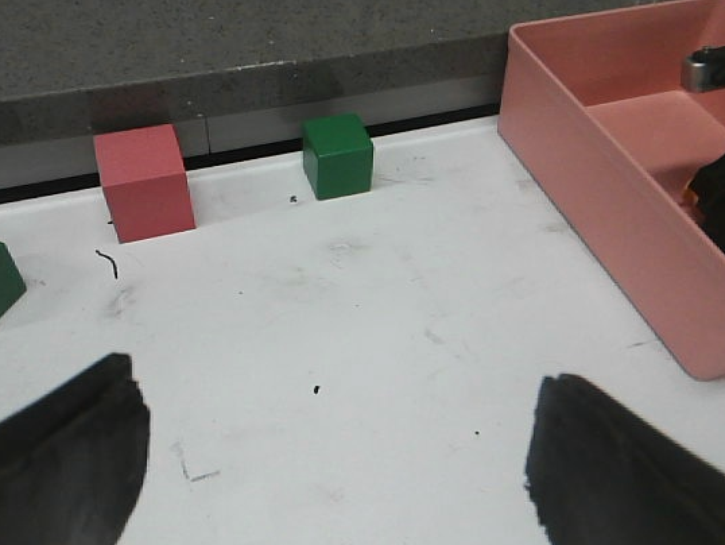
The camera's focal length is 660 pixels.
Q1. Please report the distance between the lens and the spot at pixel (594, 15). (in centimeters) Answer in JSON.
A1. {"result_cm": 57.4}

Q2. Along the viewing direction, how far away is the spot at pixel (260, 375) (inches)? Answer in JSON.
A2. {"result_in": 17.3}

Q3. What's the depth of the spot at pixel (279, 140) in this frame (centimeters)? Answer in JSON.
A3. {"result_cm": 58.6}

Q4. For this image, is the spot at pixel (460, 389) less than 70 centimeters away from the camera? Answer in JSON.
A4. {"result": true}

